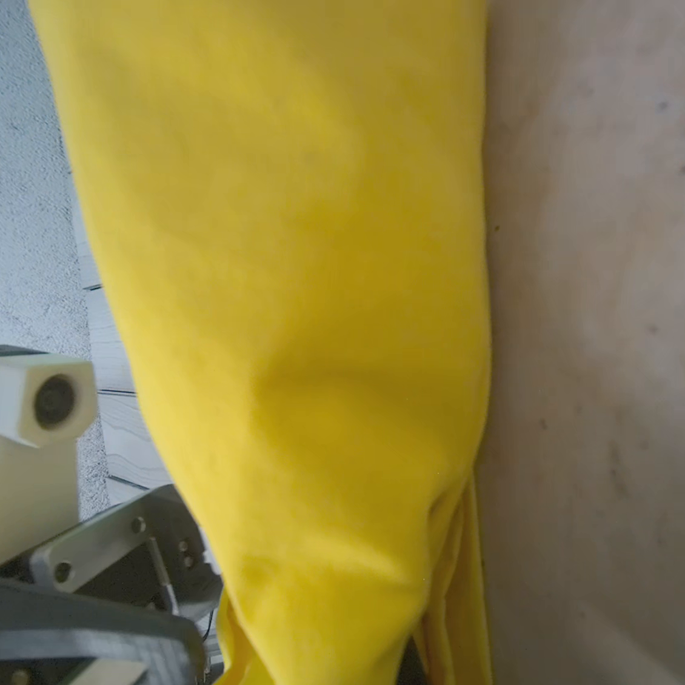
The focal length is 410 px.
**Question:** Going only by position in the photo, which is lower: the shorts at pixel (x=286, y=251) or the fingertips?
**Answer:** the fingertips

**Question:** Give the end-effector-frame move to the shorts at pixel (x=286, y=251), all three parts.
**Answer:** left by 1.5 centimetres, up by 7.7 centimetres, back by 0.4 centimetres

